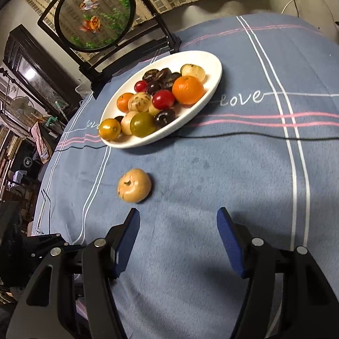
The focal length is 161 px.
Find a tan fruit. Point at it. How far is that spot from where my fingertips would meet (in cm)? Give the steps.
Where the fingertips would meet: pixel (180, 214), depth ~ 12.9 cm
Tan fruit: pixel (135, 185), depth ~ 18.8 cm
Ahead = object depth - fingertip depth = 18.8 - 12.9 = 5.9 cm
Right of the fingertips ~ -5.5 cm
Down from the fingertips ~ -1.9 cm
Straight-line distance = sqrt(ahead**2 + right**2 + down**2) = sqrt(5.9**2 + (-5.5)**2 + (-1.9)**2) = 8.3 cm
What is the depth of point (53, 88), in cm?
107.7
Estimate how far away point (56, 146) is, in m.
0.471
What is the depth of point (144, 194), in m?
0.190
